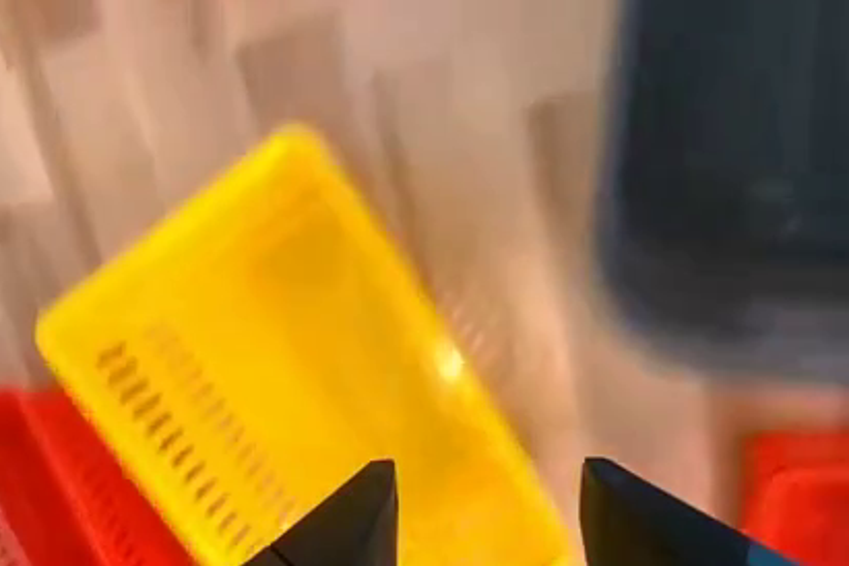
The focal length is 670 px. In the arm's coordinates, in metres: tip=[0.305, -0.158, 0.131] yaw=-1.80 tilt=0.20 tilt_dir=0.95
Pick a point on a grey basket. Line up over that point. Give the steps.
Grey basket: pixel (833, 186)
Going straight down, the gripper lands at: (528, 319)
Gap right in the image ≈ 0.095 m
Gap up in the image ≈ 0.048 m
Image right, in the arm's axes = (cos(yaw), sin(yaw)) = (cos(-1.80), sin(-1.80)) = (-0.227, -0.974)
Image up, in the arm's axes = (-sin(yaw), cos(yaw)) = (0.974, -0.227)
Move = gap right × image right + gap up × image up = 0.095 × (-0.227, -0.974) + 0.048 × (0.974, -0.227) = (0.025, -0.103) m
Goal = tip + move = (0.305, -0.158) + (0.025, -0.103) = (0.330, -0.261) m
Distance to move = √(0.025² + (-0.103)²) = 0.106 m
Lined up already (within 0.02 m)? 0.106 ≥ 0.02, so no
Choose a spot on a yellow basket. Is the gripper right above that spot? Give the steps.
Yellow basket: pixel (306, 445)
Going straight down, the gripper lands at: (528, 319)
Gap right in the image ≈ -0.085 m
Gap up in the image ≈ -0.054 m
Image right, in the arm's axes = (cos(yaw), sin(yaw)) = (cos(-1.80), sin(-1.80)) = (-0.227, -0.974)
Image up, in the arm's axes = (-sin(yaw), cos(yaw)) = (0.974, -0.227)
Move = gap right × image right + gap up × image up = -0.085 × (-0.227, -0.974) + (-0.054) × (0.974, -0.227) = (-0.033, 0.095) m
Goal = tip + move = (0.305, -0.158) + (-0.033, 0.095) = (0.272, -0.063) m
Distance to move = √((-0.033)² + 0.095²) = 0.101 m
Lined up (within 0.02 m)? 0.101 ≥ 0.02, so no
